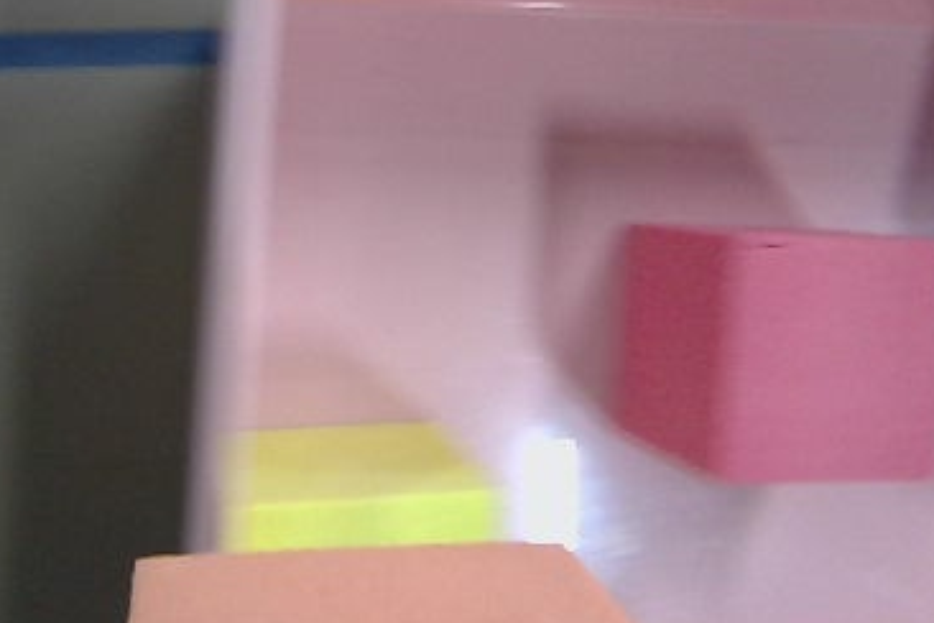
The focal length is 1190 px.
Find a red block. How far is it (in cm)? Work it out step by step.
Location: (784, 353)
Edges: (779, 480), (790, 230)
Size in pixels = sqrt((790 - 779)^2 + (480 - 230)^2) = 250 px
True size ≈ 6.2 cm
Distance from the camera = focal length * true size / size in pixels = 1190 * 6.2 / 250 = 29.5 cm
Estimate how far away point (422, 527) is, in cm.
28.3
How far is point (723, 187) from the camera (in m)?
0.358
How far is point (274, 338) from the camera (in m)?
0.332
